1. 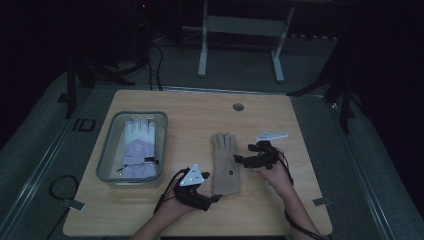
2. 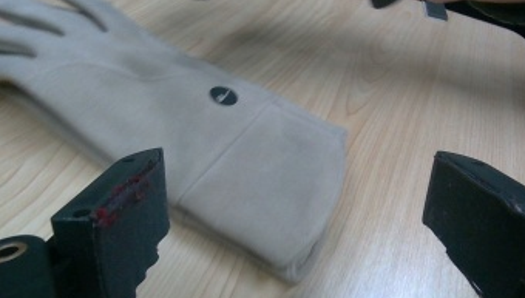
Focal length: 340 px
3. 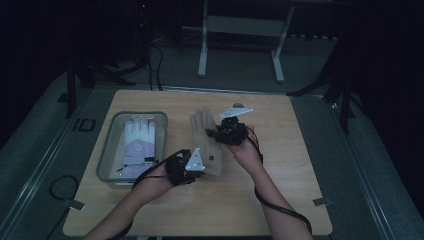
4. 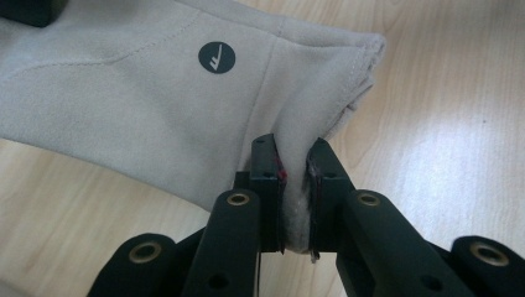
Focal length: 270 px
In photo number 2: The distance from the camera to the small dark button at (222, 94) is 7.0 in.
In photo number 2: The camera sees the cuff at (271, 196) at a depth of 6.0 in.
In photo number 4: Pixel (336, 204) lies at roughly 3.0 in from the camera.
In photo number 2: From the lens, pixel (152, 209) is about 3.4 in away.
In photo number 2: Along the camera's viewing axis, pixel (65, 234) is 2.5 in out.
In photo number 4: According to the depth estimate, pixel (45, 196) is 9.6 in from the camera.
